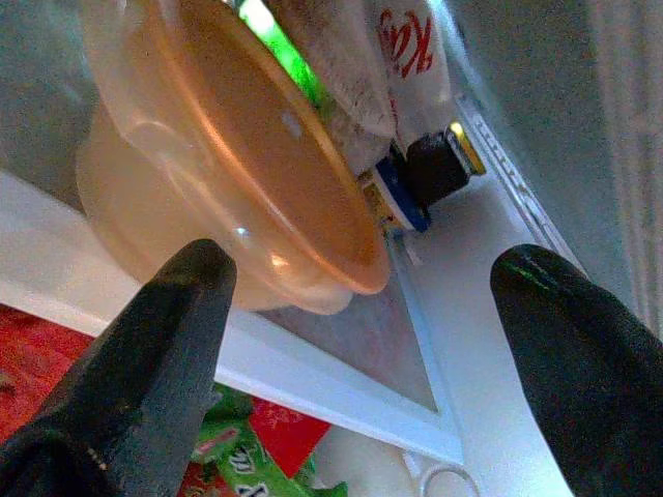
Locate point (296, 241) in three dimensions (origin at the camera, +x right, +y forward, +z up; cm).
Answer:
(-1.0, 12.2, 0.1)

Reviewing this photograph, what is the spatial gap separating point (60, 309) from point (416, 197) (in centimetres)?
38.9

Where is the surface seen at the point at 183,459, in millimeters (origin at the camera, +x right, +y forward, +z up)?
(-26, 72, -37)

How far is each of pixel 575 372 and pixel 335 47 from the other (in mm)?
249

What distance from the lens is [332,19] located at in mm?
260

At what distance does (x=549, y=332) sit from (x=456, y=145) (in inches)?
15.23

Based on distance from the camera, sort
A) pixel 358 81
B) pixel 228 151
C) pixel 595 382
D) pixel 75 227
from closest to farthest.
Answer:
pixel 595 382
pixel 228 151
pixel 75 227
pixel 358 81

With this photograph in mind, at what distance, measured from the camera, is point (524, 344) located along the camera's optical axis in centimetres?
8.8

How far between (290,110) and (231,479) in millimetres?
263

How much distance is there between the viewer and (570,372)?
0.07m

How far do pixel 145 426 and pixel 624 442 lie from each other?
0.223 ft

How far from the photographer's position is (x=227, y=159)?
0.10 metres

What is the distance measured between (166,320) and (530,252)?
0.249ft

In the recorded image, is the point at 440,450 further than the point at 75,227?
Yes

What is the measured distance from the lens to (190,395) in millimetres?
72

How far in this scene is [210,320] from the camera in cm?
8.5

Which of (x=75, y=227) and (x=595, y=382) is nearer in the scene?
(x=595, y=382)

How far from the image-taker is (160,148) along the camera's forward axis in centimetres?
10.9

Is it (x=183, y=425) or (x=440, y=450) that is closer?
(x=183, y=425)

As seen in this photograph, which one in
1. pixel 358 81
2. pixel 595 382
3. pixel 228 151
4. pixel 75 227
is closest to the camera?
pixel 595 382

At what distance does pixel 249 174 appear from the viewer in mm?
108

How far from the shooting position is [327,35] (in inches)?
10.43

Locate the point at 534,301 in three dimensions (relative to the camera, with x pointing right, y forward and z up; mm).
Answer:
(40, 84, -11)
